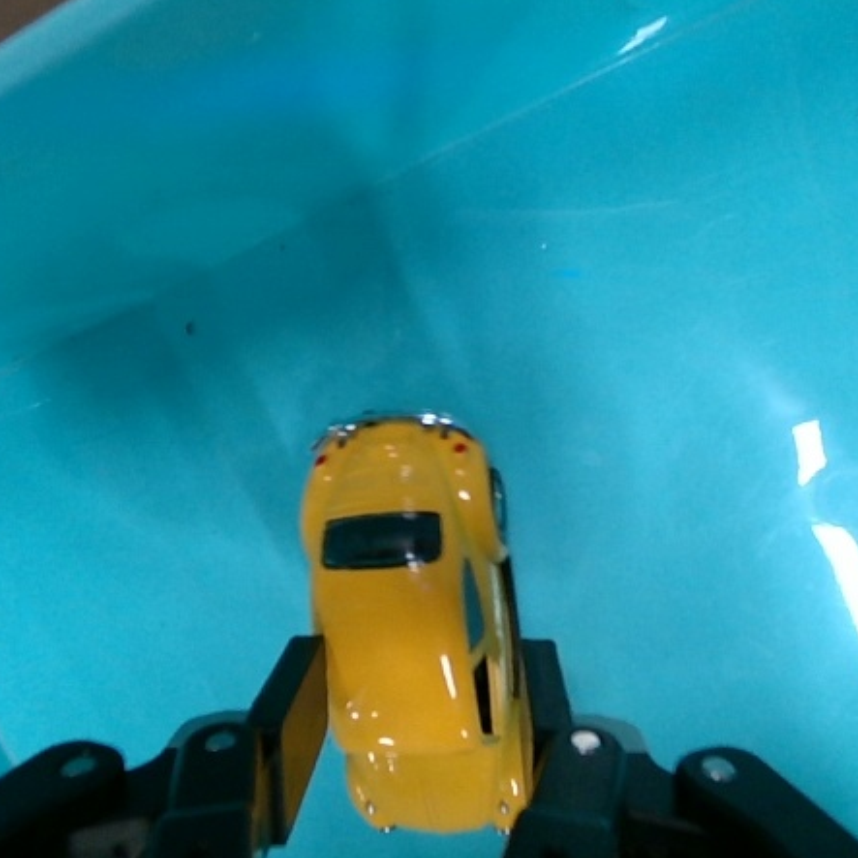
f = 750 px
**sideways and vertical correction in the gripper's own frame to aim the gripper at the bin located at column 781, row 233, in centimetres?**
Right 7.8cm, then up 9.8cm.

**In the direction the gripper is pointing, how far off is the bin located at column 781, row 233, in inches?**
0.4in.

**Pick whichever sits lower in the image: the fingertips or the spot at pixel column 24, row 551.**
The fingertips.

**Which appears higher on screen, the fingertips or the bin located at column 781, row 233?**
The bin located at column 781, row 233.

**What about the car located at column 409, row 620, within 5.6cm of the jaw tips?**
Yes.

